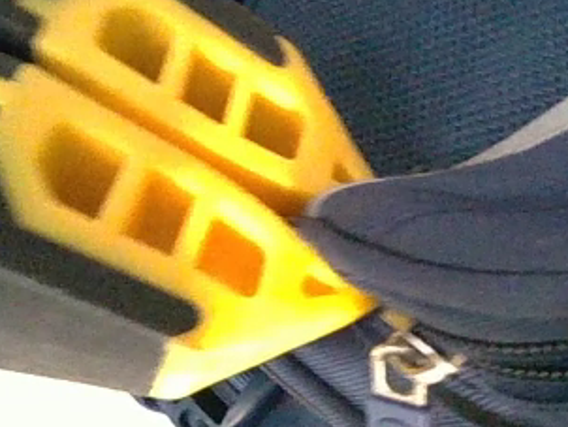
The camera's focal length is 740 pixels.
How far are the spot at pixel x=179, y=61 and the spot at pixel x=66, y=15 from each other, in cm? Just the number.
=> 1.6
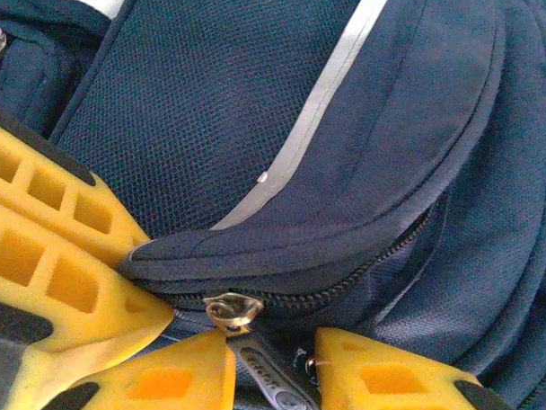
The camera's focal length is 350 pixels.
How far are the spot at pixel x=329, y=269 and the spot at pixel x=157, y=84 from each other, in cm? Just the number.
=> 10.0
